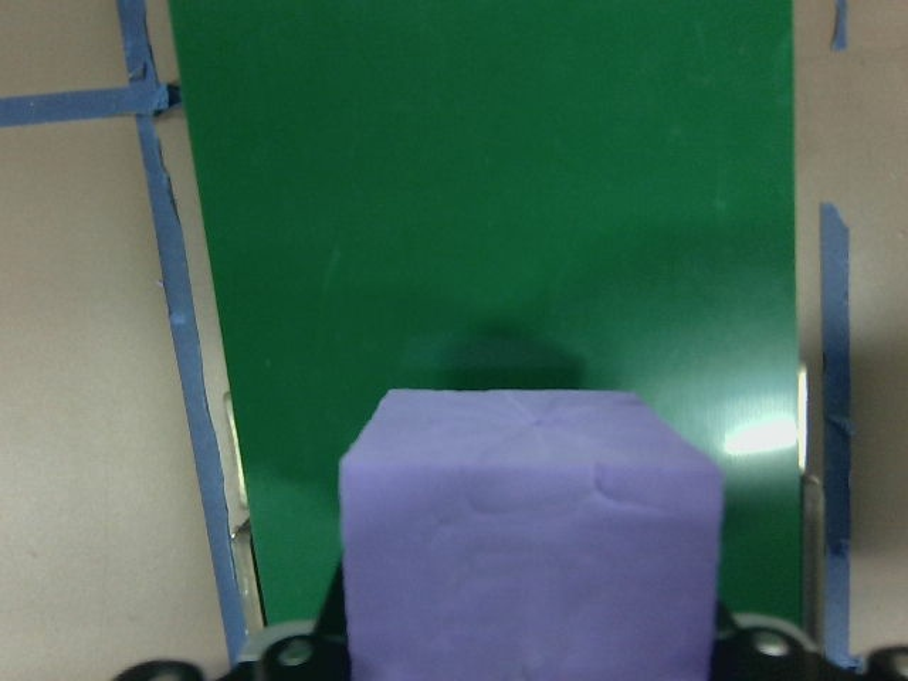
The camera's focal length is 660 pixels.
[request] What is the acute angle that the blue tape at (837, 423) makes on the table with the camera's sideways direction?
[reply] ~84°.
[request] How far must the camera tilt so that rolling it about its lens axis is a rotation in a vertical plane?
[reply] ~80°.
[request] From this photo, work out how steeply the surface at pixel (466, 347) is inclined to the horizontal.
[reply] ~1°.
